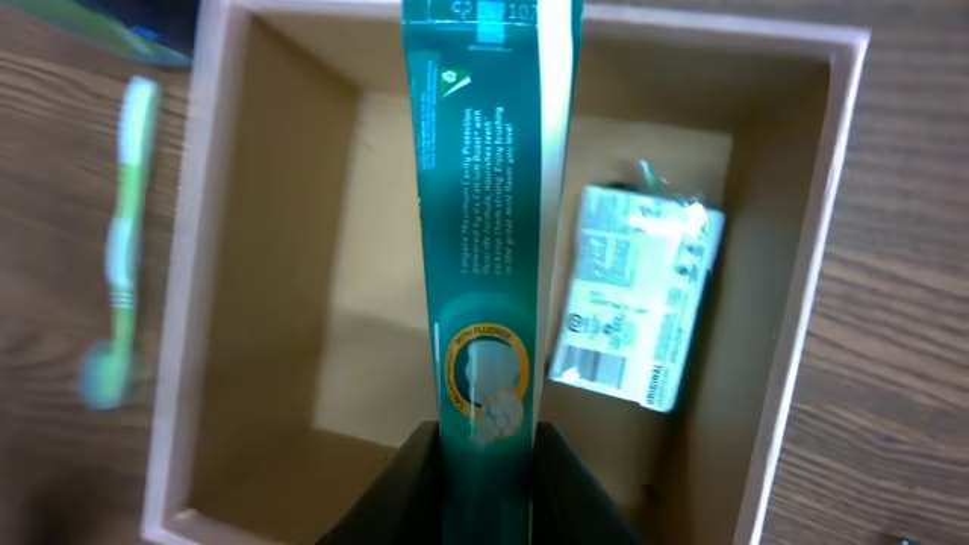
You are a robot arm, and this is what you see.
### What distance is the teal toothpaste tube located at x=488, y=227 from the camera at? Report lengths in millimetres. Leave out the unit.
71

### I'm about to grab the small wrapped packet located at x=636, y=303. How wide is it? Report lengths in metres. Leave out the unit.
0.053

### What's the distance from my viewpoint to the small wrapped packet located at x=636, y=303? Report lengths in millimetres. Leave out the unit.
199

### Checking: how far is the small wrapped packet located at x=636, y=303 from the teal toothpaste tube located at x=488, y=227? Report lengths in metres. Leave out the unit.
0.143

